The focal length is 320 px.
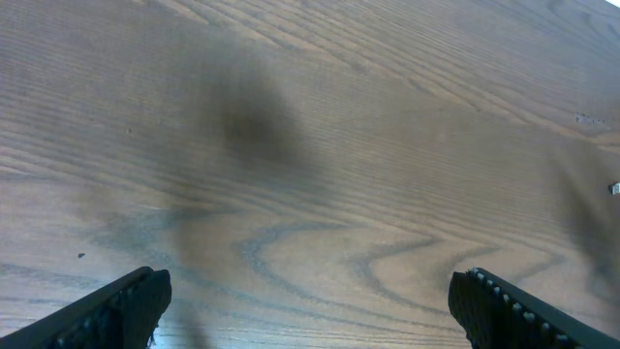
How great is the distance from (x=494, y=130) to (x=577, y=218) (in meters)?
0.172

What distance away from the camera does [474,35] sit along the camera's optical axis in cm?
45.4

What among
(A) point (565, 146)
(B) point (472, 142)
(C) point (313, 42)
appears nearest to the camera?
(C) point (313, 42)

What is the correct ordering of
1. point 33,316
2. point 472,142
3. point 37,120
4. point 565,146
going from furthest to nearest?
1. point 565,146
2. point 472,142
3. point 37,120
4. point 33,316

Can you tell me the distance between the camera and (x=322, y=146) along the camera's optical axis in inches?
12.78

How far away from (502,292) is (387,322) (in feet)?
0.827

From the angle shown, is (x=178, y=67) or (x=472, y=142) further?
(x=472, y=142)

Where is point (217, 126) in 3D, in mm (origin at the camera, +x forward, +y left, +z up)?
(292, 88, 45)

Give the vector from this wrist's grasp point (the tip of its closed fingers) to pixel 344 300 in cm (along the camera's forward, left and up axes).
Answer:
(19.7, -3.1, -8.2)

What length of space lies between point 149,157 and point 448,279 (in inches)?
12.52

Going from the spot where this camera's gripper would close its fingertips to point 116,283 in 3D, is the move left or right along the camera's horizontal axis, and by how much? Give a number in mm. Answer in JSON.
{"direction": "left", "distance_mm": 48}

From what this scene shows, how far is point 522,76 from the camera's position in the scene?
1.540 ft

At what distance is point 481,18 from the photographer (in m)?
0.470

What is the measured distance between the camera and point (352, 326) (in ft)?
0.948

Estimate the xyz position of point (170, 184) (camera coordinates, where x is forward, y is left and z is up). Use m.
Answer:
(0.266, 0.120, -0.008)

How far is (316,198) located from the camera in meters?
0.308

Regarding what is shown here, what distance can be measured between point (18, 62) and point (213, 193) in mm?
184

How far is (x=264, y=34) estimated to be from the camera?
0.336 metres

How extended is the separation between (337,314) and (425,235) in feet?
0.425

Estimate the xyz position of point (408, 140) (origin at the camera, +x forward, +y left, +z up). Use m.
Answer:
(0.365, -0.111, 0.041)

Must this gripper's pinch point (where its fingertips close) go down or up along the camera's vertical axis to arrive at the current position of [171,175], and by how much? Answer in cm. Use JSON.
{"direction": "up", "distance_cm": 3.3}

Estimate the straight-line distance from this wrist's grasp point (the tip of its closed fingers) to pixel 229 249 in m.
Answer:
0.190

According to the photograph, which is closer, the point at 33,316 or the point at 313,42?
the point at 33,316

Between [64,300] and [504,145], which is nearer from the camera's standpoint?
[64,300]

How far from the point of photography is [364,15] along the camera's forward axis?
1.285 feet

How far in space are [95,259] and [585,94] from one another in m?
0.701

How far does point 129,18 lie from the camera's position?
0.290 metres
